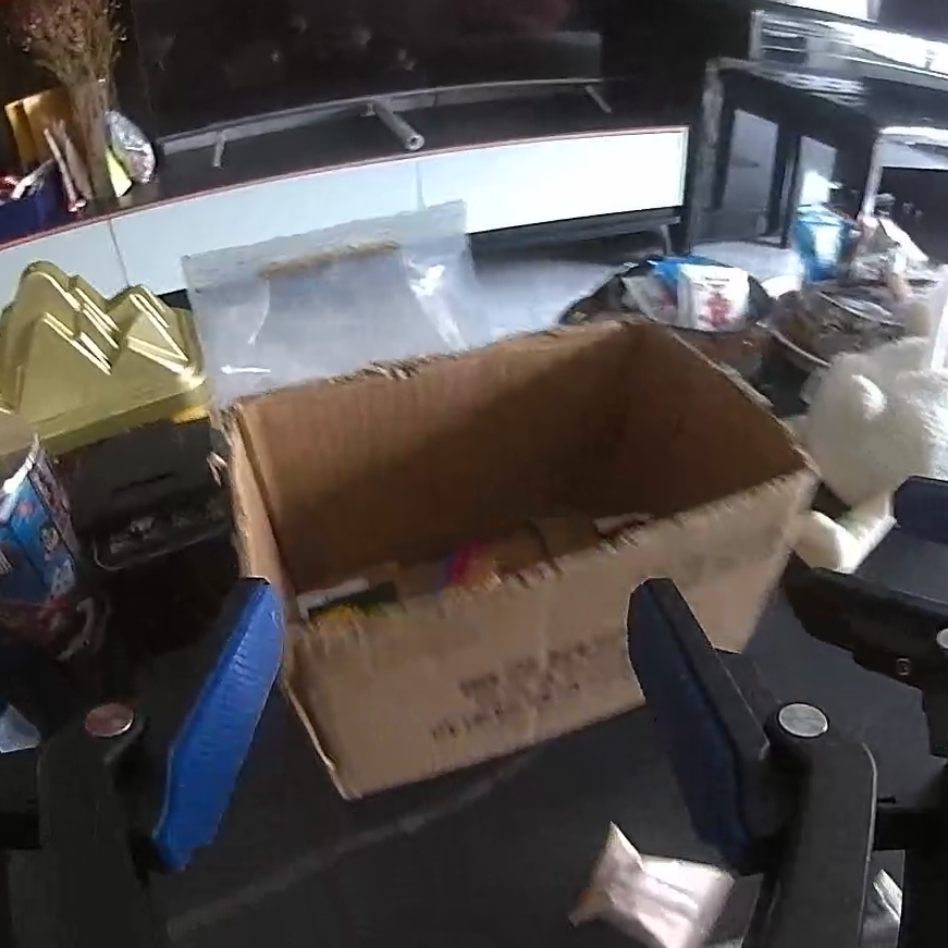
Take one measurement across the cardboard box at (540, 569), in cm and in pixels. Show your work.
Real size ~ 20.0 cm
Edges: (480, 351), (584, 724)
Size in the image = sqrt((584 - 480)**2 + (724 - 351)**2) = 387 px
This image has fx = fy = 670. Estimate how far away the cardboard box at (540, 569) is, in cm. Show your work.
Distance = focal length * real size / size in the image = 670 * 20.0 / 387 = 34.6 cm
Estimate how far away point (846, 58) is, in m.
1.282
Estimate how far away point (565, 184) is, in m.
1.424
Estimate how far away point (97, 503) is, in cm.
35.8
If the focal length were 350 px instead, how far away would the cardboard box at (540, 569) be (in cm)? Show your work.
Distance = focal length * real size / size in the image = 350 * 20.0 / 387 = 18.1 cm
